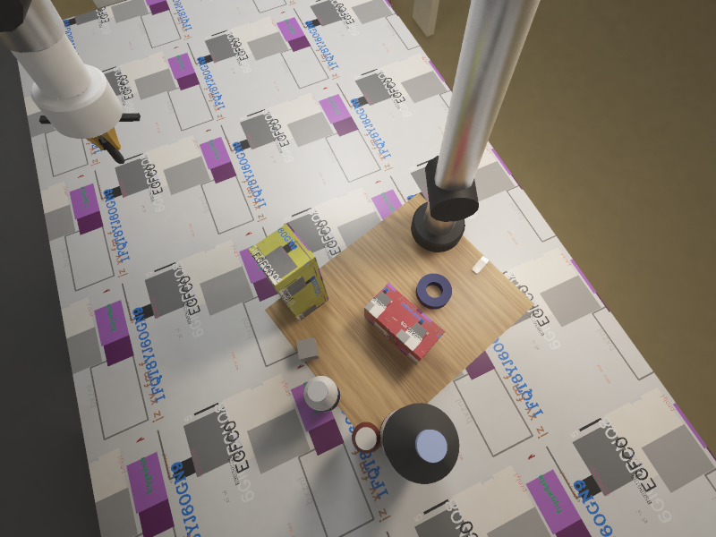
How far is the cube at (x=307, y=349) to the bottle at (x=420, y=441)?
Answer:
34.9 centimeters.
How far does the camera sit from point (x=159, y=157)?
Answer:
91.1 centimeters.
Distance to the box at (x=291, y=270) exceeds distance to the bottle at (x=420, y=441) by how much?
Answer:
17.3 centimeters.
